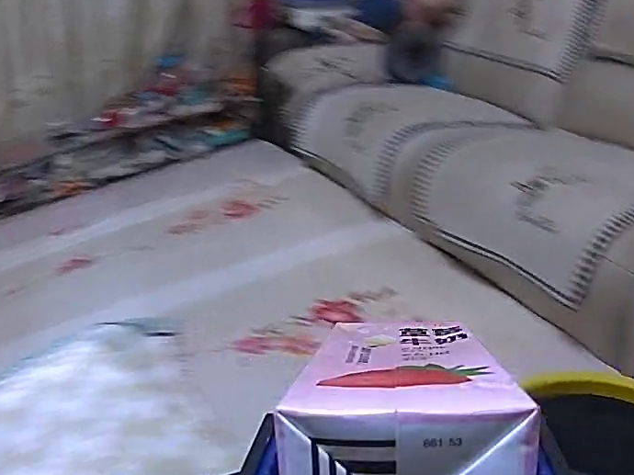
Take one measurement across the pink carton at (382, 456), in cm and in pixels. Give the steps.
Physical size ≈ 4.4 cm
Endpoints: (277, 456), (537, 456)
Size in pixels = 537 − 277 = 260 px
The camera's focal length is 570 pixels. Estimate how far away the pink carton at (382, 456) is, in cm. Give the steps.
Depth = focal length × physical size ÷ size in pixels = 570 × 4.4 ÷ 260 = 9.6 cm
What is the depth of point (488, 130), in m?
1.561
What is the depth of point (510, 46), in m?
1.824
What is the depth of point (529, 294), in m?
1.250
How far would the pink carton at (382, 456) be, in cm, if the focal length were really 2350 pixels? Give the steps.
Depth = focal length × physical size ÷ size in pixels = 2350 × 4.4 ÷ 260 = 39.8 cm
